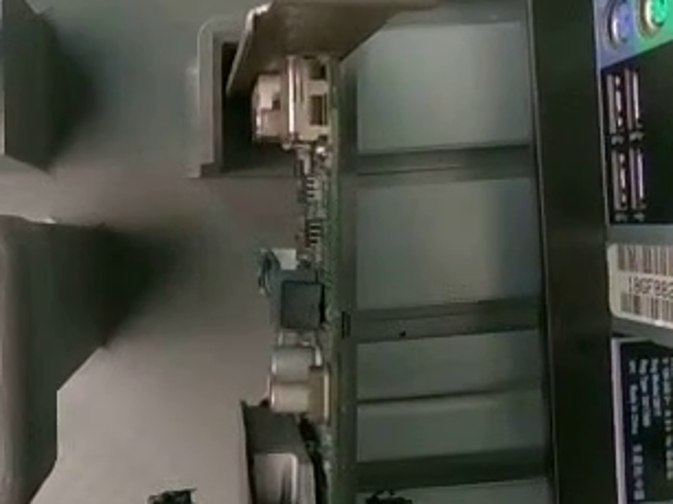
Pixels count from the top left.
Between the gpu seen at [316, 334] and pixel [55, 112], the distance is 10 centimeters.
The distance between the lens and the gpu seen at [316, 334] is 15 centimeters.
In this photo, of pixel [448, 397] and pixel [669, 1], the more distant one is pixel [448, 397].
